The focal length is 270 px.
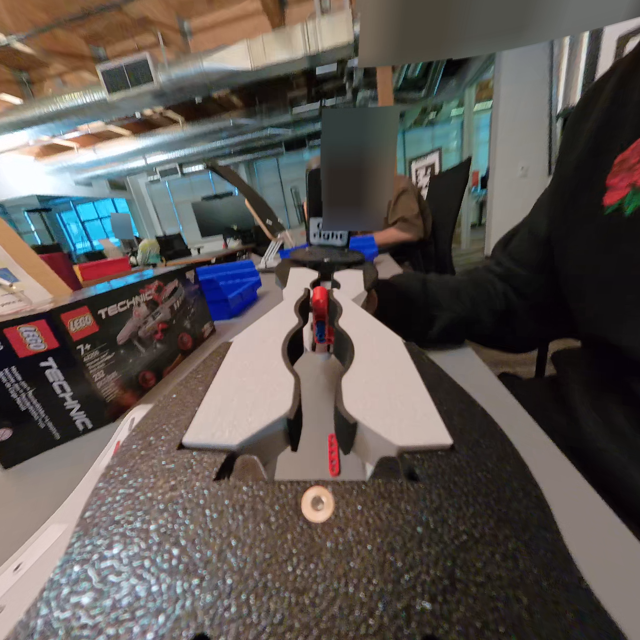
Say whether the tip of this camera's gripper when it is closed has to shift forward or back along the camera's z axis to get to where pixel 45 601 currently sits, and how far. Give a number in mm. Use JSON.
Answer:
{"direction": "back", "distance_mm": 111}

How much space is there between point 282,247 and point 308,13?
3.108 m

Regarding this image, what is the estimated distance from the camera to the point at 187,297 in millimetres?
468

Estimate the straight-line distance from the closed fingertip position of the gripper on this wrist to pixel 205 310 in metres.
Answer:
0.425

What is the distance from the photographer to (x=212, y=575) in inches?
1.64

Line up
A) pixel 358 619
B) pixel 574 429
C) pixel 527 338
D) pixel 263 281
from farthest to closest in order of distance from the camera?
1. pixel 263 281
2. pixel 527 338
3. pixel 574 429
4. pixel 358 619

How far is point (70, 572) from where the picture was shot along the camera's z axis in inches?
1.72

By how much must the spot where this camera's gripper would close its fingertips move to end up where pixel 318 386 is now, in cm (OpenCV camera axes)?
(-0.2, 9.1, 15.8)

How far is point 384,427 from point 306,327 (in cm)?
12.9

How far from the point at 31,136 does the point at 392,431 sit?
5970mm

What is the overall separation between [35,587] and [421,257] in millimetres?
1276

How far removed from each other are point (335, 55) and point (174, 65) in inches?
71.07

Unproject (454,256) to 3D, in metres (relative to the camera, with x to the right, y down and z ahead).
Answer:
(2.080, -0.985, 4.142)

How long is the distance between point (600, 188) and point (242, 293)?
0.591 meters

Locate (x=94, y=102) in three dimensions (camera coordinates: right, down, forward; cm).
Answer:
(-271.2, -260.8, 322.5)

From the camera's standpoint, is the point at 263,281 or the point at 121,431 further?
the point at 263,281

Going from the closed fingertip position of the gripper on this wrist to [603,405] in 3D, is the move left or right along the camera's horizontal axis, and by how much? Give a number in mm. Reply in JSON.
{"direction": "right", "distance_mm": 251}

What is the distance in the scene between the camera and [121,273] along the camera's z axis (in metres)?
1.947

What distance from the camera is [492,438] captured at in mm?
66

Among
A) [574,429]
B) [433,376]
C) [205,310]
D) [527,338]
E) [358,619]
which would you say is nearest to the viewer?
[358,619]

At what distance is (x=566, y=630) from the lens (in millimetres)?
37

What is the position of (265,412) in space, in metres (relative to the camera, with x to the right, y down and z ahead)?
(-0.015, 0.025, 0.072)

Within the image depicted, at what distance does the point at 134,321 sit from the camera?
1.153 feet

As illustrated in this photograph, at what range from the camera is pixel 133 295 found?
354 millimetres

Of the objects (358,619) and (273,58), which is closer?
(358,619)

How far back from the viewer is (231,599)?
40 mm

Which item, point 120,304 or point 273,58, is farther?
point 273,58
